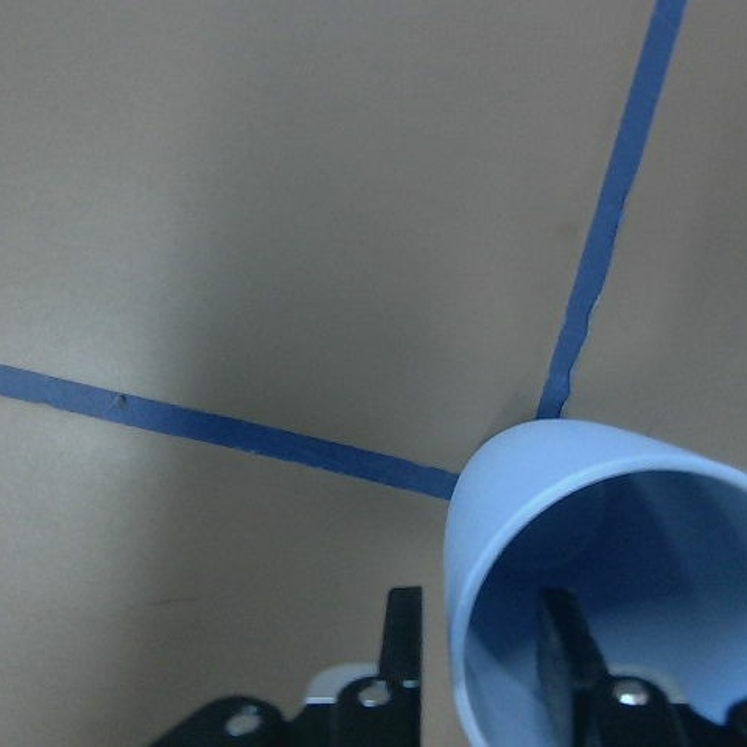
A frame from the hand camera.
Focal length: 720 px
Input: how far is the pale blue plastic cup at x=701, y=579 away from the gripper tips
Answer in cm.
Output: 7.2
